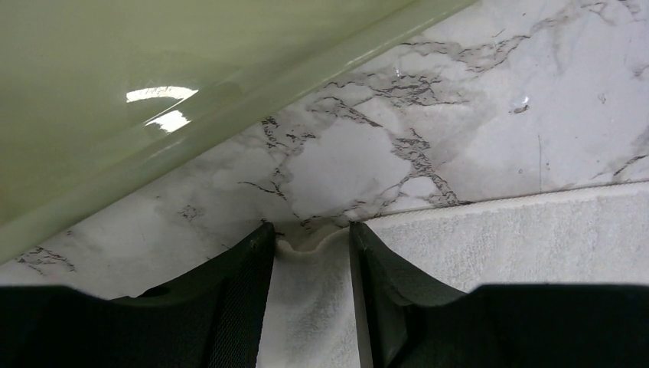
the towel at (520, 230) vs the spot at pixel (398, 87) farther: towel at (520, 230)
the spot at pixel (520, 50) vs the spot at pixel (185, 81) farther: spot at pixel (520, 50)
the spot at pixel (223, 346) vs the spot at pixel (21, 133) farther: spot at pixel (21, 133)
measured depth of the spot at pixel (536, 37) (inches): 6.1
